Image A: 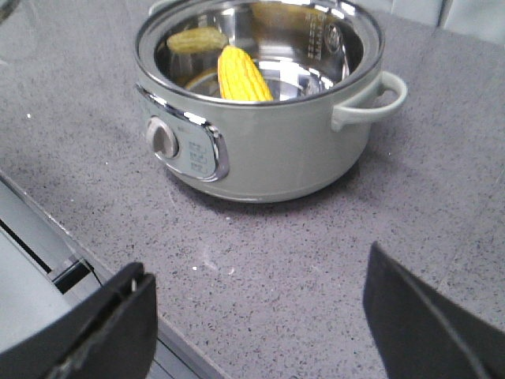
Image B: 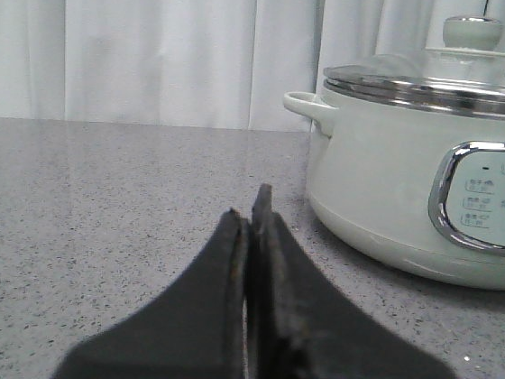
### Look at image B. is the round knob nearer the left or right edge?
right

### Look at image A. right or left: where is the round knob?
left

